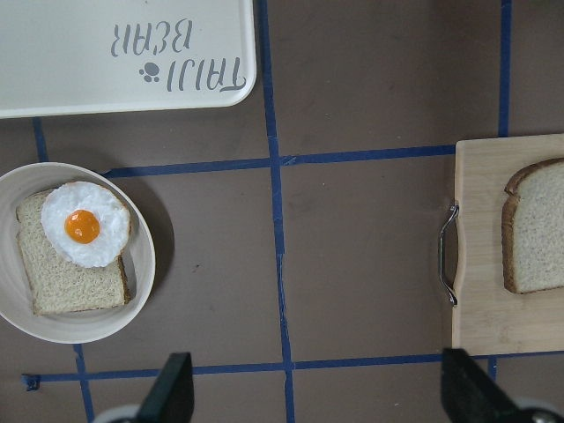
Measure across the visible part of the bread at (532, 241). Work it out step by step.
Physical size ≈ 13.2 cm
Edges: (532, 165), (532, 292)
Size in pixels = 292 - 165 = 127 px
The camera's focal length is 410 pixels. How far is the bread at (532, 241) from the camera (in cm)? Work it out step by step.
Distance from the camera = focal length * physical size / size in pixels = 410 * 13.2 / 127 = 42.6 cm
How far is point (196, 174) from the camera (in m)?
0.436
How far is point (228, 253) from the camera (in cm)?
45.3
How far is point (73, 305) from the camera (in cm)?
44.7
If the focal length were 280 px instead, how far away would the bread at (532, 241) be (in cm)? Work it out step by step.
Distance from the camera = focal length * physical size / size in pixels = 280 * 13.2 / 127 = 29.1 cm
